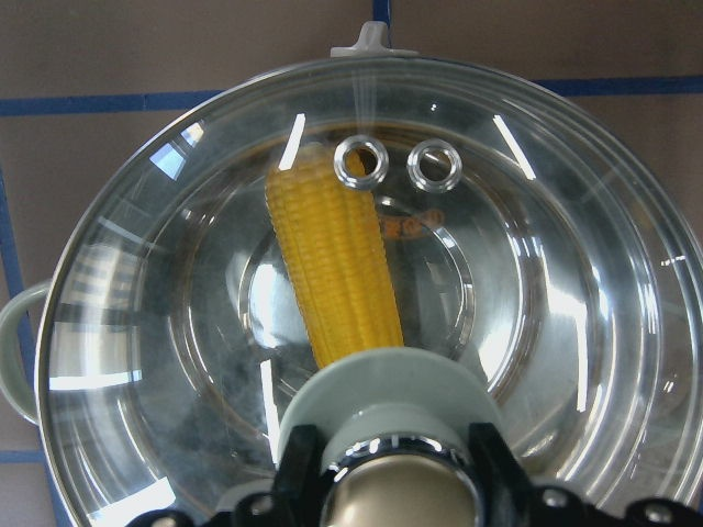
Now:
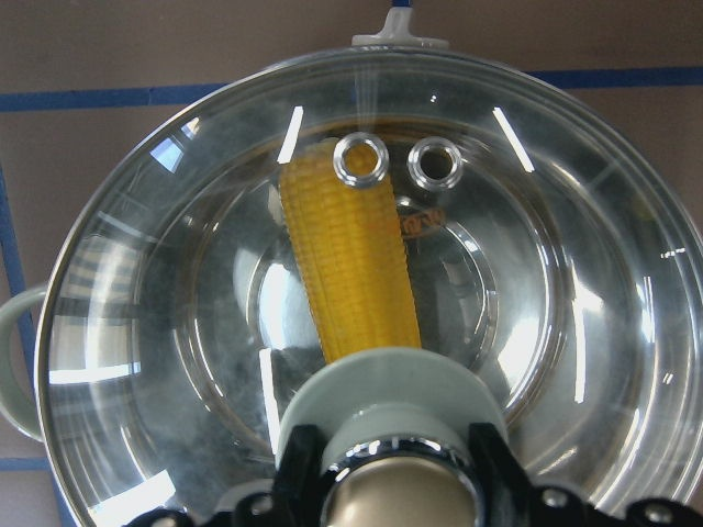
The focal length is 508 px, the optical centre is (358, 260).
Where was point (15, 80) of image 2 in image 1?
[16, 86]
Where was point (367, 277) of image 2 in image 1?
[348, 270]
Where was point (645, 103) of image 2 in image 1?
[611, 111]
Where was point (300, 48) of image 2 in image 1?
[287, 58]
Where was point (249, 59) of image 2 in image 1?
[239, 68]
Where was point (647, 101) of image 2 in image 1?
[613, 109]
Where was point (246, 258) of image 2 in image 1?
[237, 257]
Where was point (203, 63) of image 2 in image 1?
[196, 71]
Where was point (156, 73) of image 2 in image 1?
[151, 80]
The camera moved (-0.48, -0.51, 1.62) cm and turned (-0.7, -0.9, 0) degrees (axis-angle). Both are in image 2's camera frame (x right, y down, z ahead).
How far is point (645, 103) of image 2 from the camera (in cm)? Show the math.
Same point in image 1: (611, 111)
Lens distortion: small
Corrected for the turn = (611, 111) rotated by (0.7, 0.9, 0) degrees = (622, 103)
Shift in x = 622 − 645 = -23 px
Pixels from centre = 622 − 358 = 264 px
Depth = (focal length × move right − pixels from centre × move ahead) ÷ shift = (508 × (-0.48) − 264 × 1.62) ÷ (-23) = (-243.84 − 427.68) ÷ (-23) = -671.52 ÷ (-23) = 29.2 cm
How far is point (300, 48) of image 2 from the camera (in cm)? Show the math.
Same point in image 1: (287, 58)
Lens distortion: small
Corrected for the turn = (287, 58) rotated by (0.7, 0.9, 0) degrees = (295, 51)
Shift in x = 295 − 300 = -5 px, too small to triangulate
Estimated depth ≈ 28.0 cm
